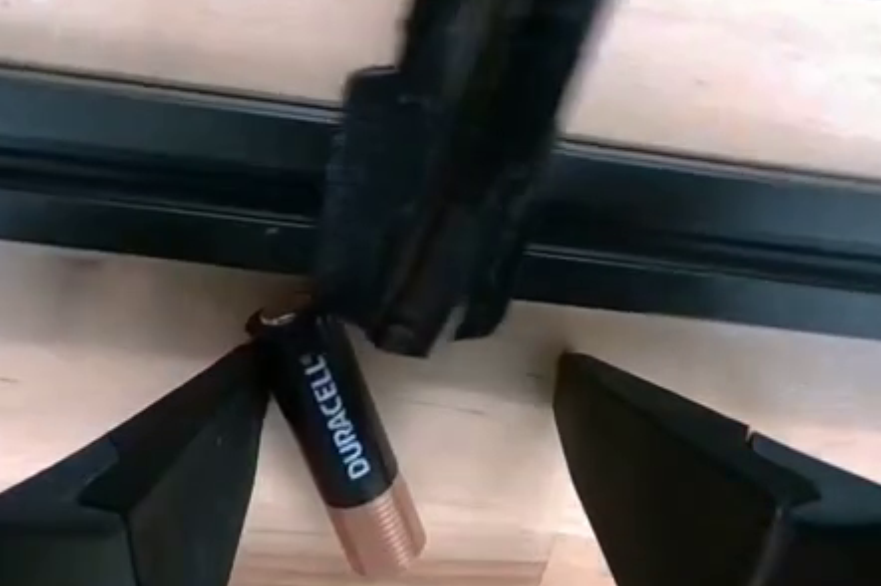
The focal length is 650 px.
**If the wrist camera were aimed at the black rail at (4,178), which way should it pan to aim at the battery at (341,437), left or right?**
right

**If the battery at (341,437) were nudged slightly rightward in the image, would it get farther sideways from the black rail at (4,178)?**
yes

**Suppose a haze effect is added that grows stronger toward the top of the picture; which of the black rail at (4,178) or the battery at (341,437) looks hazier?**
the black rail

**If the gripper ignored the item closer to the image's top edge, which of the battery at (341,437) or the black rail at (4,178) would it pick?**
the battery

